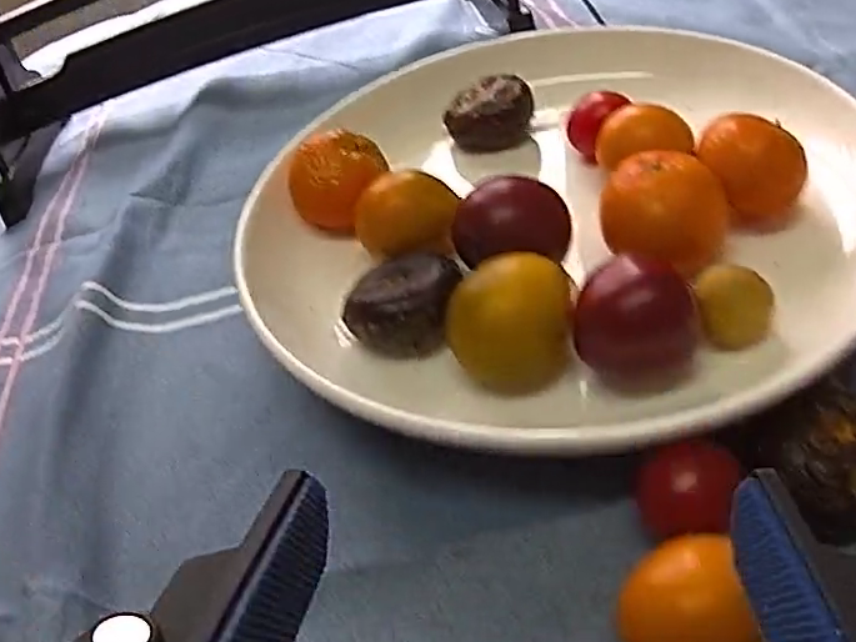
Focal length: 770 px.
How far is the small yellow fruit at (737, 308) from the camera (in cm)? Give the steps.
Physical span ≈ 2.7 cm
Edges: (727, 264), (746, 348)
Span in the image = √((746 - 727)² + (348 - 264)²) = 86 px
Depth = focal length × physical span / span in the image = 770 × 2.7 / 86 = 24.2 cm
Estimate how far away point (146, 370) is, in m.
0.277
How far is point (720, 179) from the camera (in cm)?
27.1
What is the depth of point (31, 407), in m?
0.266
